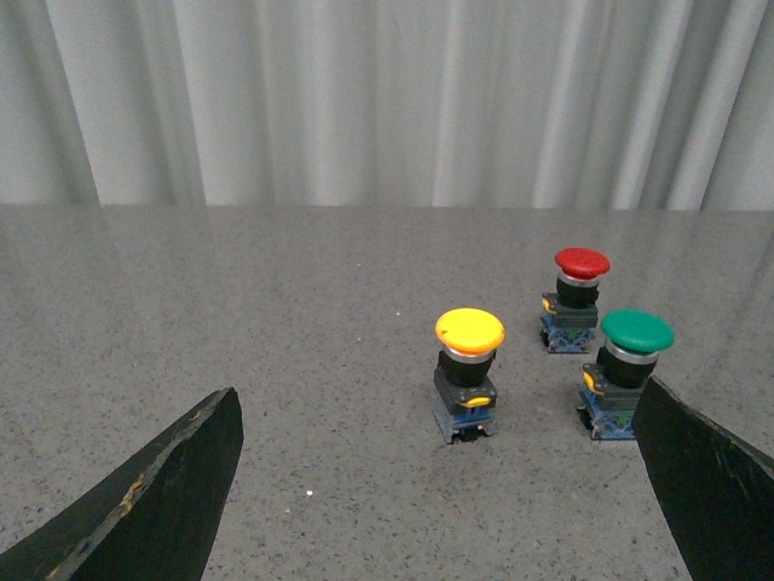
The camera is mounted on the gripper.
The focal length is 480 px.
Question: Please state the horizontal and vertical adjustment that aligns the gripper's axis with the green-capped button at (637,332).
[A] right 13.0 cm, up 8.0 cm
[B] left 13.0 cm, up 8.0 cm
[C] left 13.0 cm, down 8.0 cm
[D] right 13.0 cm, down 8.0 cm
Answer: D

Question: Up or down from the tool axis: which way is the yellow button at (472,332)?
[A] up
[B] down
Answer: B

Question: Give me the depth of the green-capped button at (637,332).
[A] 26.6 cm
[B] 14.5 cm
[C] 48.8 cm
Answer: A

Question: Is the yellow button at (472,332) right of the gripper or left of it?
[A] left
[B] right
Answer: B

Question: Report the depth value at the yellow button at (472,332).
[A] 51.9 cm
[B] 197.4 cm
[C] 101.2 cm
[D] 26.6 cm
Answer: D

